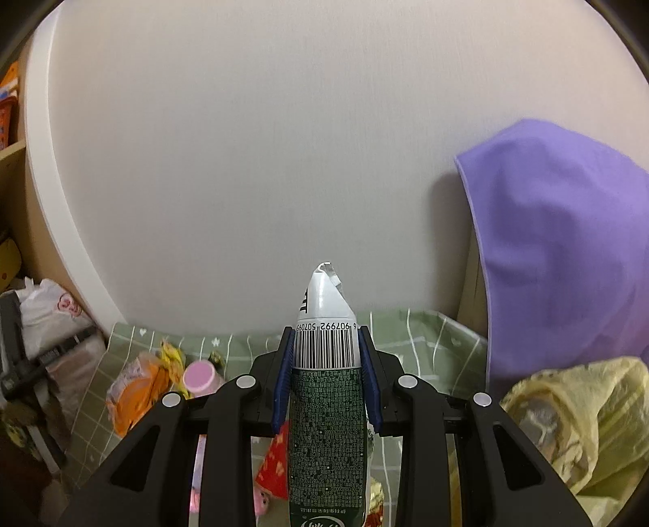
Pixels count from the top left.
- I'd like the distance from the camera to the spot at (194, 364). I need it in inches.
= 11.5
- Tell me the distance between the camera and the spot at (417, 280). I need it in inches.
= 11.3
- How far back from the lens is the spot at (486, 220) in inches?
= 7.2
